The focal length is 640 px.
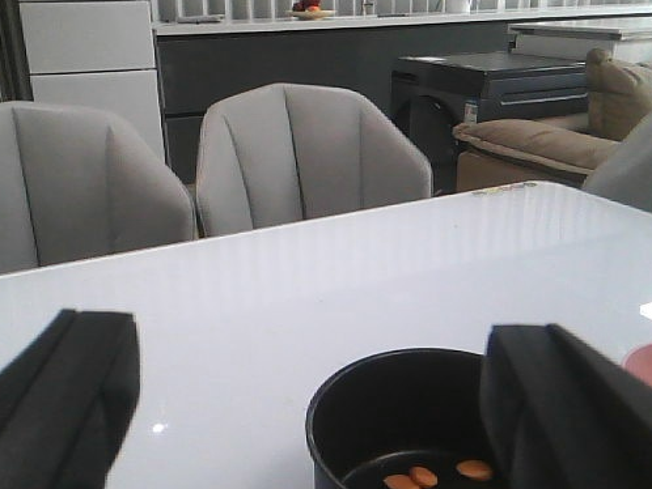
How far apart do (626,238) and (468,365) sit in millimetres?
553

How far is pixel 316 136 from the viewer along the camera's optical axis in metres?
1.293

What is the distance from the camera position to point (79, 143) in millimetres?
1101

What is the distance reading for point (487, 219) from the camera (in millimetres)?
991

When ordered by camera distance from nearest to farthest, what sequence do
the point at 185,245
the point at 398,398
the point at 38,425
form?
1. the point at 38,425
2. the point at 398,398
3. the point at 185,245

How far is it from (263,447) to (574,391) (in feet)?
1.467

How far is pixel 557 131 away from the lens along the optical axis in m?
1.791

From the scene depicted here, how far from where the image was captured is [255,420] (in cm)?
53.9

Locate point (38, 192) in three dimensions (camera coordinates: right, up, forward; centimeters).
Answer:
(-49.3, 8.9, 109.6)

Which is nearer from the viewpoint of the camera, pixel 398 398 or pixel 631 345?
pixel 398 398

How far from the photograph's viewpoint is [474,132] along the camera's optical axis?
1984 mm

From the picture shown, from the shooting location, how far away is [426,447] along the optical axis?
1.605 ft

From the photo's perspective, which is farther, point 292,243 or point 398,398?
point 292,243

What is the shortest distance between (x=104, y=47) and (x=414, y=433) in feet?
9.566

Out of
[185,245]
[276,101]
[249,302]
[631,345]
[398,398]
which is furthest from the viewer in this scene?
[276,101]

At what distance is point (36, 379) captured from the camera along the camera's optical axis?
3.49 inches

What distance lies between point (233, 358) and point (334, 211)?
28.16 inches

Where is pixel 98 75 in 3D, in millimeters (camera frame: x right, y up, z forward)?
(-1077, 804, 3003)

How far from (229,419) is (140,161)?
675 millimetres

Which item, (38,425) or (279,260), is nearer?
(38,425)

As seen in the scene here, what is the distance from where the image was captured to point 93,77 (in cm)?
300.4

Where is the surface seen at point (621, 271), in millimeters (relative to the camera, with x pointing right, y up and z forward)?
(365, -32, 809)

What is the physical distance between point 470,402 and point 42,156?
0.897 metres
